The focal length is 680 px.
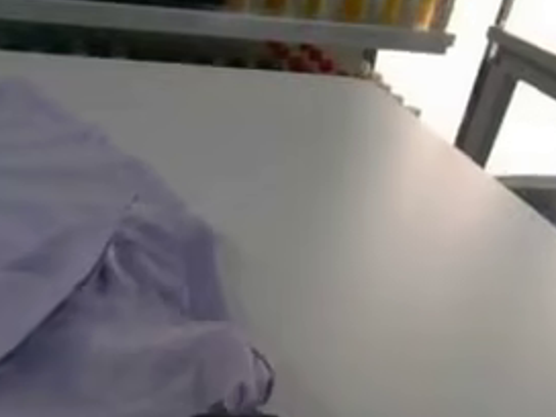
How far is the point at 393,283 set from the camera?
382mm

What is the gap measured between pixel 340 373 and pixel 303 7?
103.0 cm

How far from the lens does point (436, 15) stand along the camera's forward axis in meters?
1.336

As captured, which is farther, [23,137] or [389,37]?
[389,37]

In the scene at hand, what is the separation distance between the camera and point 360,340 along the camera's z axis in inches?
12.94

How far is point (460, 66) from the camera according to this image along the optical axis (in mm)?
2072

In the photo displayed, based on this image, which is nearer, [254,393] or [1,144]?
[254,393]

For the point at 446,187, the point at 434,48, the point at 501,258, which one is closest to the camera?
the point at 501,258

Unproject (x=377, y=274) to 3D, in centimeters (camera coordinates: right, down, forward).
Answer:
(5.5, 3.8, 38.8)

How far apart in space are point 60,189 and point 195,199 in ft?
0.272

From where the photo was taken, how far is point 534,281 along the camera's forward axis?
1.364 ft

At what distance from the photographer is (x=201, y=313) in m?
0.315

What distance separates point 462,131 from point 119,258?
110.0 cm

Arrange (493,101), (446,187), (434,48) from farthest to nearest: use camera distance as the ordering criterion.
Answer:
(434,48) → (493,101) → (446,187)

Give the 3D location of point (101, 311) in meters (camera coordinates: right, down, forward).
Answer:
(-0.081, 0.047, 0.302)

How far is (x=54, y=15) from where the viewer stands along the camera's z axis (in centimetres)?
109.3

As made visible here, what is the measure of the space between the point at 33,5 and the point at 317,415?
98.2cm

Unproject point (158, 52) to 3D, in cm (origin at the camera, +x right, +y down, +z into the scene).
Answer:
(-24.9, -31.8, 141.5)

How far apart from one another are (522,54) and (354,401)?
38.01 inches

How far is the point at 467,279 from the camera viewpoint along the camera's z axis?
40.2 centimetres

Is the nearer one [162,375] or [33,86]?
[162,375]

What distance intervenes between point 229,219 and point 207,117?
168 millimetres

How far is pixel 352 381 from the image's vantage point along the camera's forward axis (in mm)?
301
